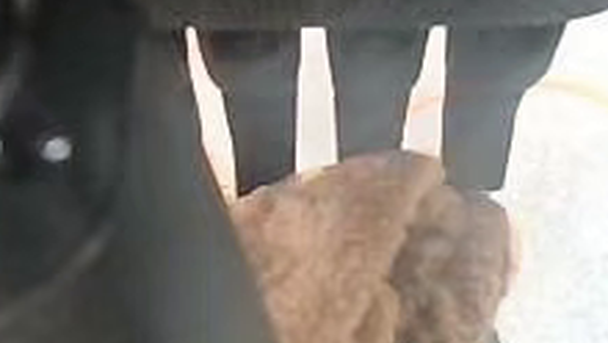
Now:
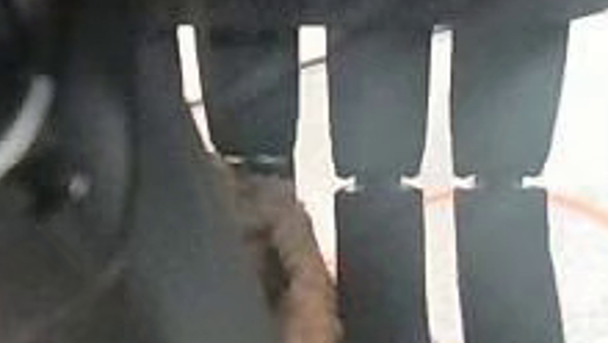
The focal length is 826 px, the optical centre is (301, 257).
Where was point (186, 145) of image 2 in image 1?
on the gripper
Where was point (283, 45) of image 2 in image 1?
on the gripper
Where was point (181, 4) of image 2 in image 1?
on the gripper
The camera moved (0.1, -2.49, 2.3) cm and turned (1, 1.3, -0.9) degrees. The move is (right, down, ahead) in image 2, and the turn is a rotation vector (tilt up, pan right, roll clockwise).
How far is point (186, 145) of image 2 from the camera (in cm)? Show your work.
In image 1: it moves with the camera, so can't triangulate
Depth by eye ≈ 6.1 cm
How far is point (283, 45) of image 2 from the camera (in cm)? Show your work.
In image 1: it moves with the camera, so can't triangulate
Depth by eye ≈ 10.6 cm
